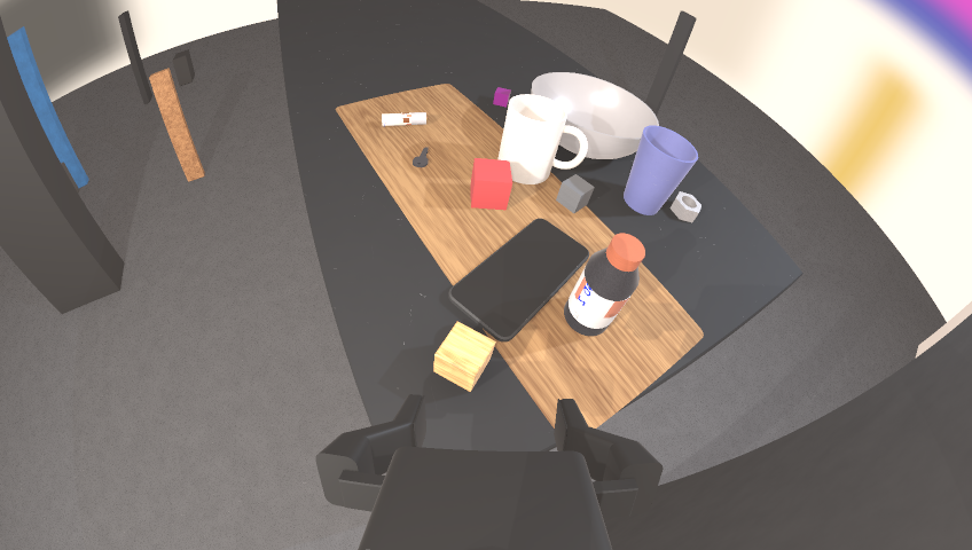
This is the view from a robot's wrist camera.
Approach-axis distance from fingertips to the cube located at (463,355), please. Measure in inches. The cube located at (463,355): 5.2 in.
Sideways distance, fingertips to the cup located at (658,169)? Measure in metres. 0.195 m to the right, roughly.
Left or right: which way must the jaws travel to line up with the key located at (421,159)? Easy: left.
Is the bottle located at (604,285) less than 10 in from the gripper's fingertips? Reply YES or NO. YES
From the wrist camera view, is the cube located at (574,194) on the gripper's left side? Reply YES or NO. NO
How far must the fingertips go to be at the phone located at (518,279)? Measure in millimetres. I'd put it at 232 mm.
